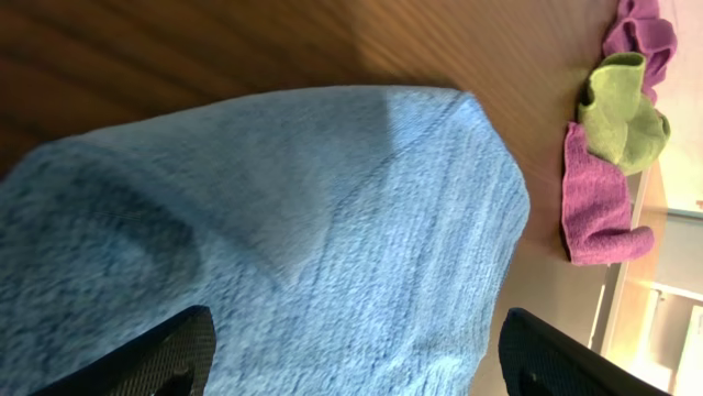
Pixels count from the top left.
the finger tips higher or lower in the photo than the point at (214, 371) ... Higher.
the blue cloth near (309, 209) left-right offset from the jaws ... 0.6 in to the left.
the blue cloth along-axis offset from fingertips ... 2.0 in.
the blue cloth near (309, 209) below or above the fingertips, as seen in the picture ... Above.
